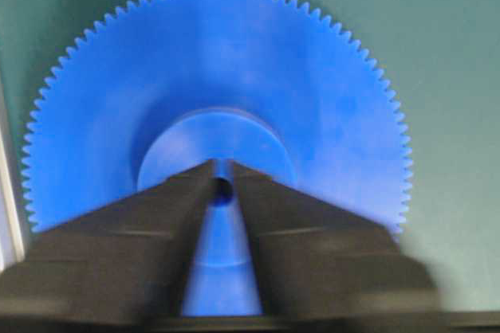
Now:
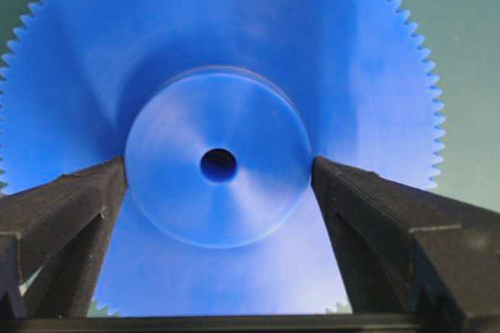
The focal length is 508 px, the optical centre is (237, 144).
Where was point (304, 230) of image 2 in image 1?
hidden
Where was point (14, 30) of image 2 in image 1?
[46, 80]
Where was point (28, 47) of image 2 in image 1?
[57, 93]
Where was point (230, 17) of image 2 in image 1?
[226, 67]
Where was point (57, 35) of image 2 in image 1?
[82, 83]
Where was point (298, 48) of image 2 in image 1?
[283, 92]
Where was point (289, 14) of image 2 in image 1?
[275, 64]
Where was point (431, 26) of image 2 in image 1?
[395, 72]
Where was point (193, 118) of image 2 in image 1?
[196, 150]
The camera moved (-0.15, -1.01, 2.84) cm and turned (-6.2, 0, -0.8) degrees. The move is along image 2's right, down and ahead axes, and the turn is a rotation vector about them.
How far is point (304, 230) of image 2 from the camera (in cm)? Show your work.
In image 1: hidden, so can't triangulate
Depth by eye ≈ 18.4 cm
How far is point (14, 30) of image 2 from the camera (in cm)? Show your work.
In image 1: (46, 80)
Lens distortion: small
Corrected for the turn = (46, 80) rotated by (6.2, 0, 0.8) degrees = (43, 20)
Shift in x = 43 - 14 = 29 px
Pixels from centre = 43 - 237 = -194 px
Depth = (focal length · move right - pixels from centre · move ahead) / shift = (508 · (-0.15) - (-194) · 2.84) / 29 = (-76.2 - (-550.96)) / 29 = 474.76 / 29 = 16.4 cm
